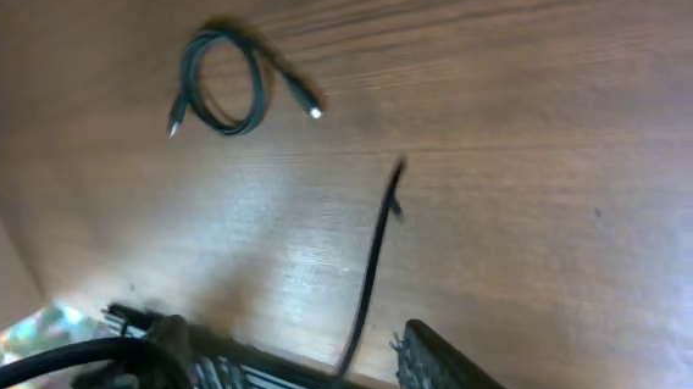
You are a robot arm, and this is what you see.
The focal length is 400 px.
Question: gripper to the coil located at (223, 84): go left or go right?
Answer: The answer is left.

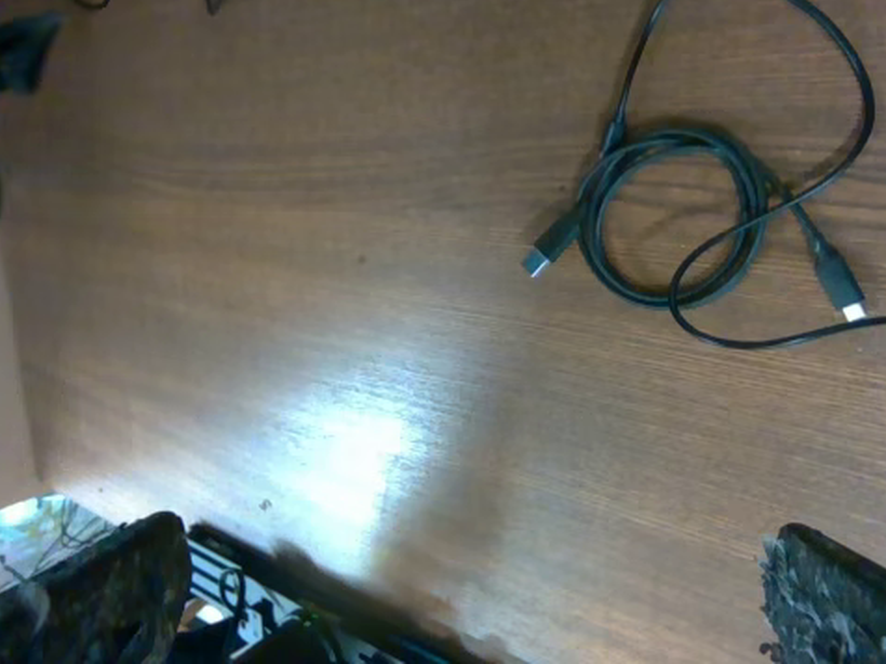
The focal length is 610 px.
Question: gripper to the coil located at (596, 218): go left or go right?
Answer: The answer is right.

